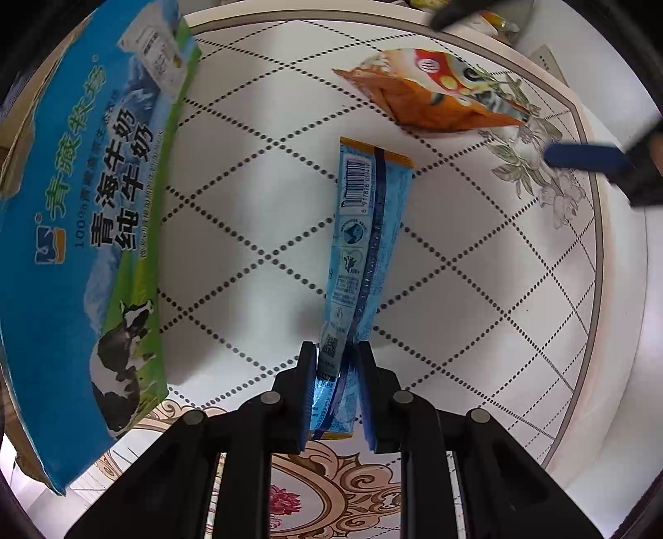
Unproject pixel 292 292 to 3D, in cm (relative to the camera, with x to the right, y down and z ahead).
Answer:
(-2.2, 0.6, 13.6)

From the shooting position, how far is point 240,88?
0.123 metres

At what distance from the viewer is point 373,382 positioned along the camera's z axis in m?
0.077

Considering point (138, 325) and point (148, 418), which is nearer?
point (138, 325)

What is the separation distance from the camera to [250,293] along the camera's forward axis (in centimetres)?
13.4

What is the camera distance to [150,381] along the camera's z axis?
0.110 meters

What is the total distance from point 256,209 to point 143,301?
0.268 feet

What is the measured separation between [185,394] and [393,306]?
146 mm

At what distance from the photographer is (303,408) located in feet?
0.221

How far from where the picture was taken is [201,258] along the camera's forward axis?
0.430 ft

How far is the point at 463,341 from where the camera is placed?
146 mm

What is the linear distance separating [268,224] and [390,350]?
0.100 meters

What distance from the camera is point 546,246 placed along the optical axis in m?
0.146

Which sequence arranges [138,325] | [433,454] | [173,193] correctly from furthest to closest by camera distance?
[173,193] → [138,325] → [433,454]

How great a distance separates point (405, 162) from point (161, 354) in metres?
0.179

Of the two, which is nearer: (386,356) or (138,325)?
(138,325)

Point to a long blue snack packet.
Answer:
(365,232)

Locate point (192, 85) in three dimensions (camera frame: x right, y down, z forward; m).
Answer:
(-0.100, -0.139, 0.117)

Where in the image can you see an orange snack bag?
(431, 98)
